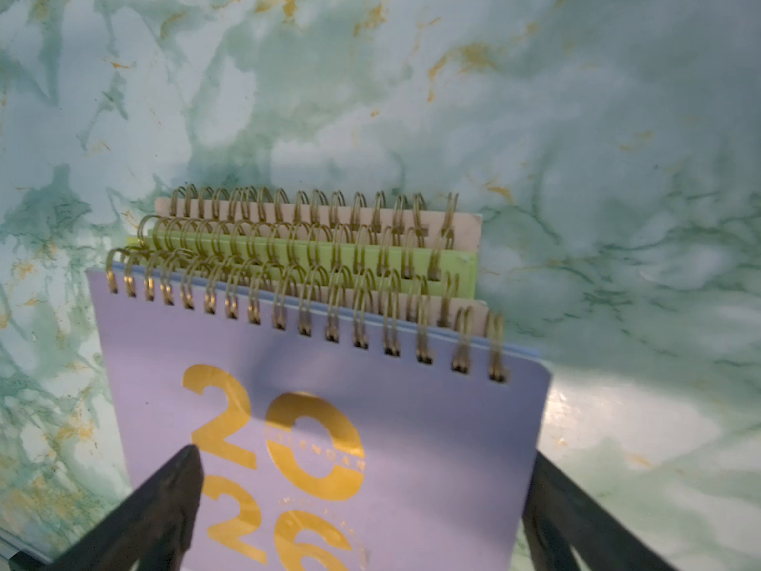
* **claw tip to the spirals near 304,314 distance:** 4.3 centimeters.
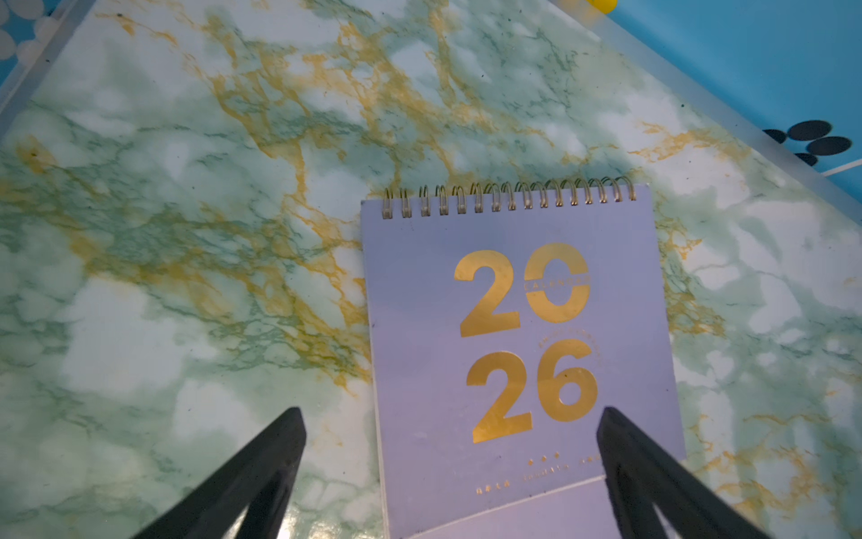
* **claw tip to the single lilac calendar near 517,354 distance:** 6.6 centimeters.
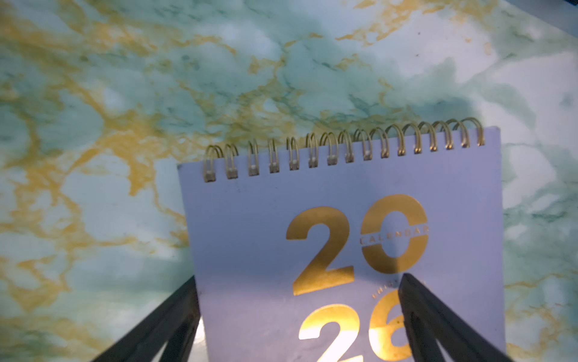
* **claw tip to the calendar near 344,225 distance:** 3.4 centimeters.
